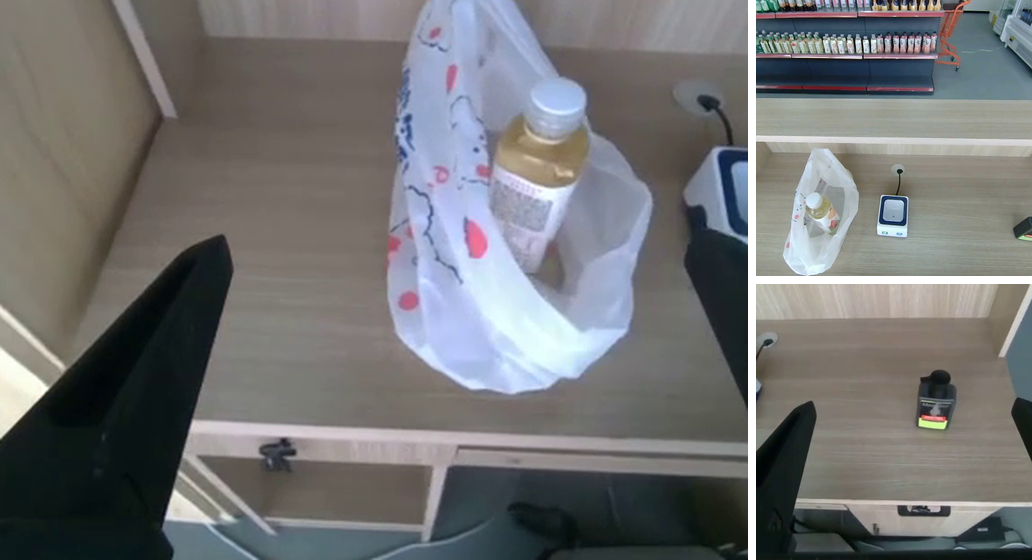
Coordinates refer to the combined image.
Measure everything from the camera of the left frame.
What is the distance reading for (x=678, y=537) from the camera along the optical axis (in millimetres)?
1065

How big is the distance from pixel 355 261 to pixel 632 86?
0.391 metres

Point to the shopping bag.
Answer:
(428,195)

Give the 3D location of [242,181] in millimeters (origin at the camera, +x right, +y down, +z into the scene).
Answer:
(-131, -97, 596)

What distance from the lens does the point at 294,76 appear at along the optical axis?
2.248 ft

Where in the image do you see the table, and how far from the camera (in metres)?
[277, 213], 0.572 metres

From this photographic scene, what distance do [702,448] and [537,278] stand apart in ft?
0.589

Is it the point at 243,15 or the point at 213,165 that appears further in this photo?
the point at 243,15

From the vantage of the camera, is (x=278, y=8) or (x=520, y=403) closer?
(x=520, y=403)

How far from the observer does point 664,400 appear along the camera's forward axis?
1.511 ft

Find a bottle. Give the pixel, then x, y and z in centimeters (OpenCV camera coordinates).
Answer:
(540, 166), at (11.5, -7.9, 41.5)

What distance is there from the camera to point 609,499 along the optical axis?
1097 mm

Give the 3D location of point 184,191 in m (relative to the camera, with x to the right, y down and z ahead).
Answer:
(-0.185, -0.085, 0.590)

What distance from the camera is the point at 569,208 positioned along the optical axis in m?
0.528

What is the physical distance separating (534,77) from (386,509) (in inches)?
28.93

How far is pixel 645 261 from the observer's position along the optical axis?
21.08 inches

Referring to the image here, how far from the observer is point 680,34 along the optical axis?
0.675m

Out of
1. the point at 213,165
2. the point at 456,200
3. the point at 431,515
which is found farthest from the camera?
the point at 431,515

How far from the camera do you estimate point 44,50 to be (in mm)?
470

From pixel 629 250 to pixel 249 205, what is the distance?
1.126 feet
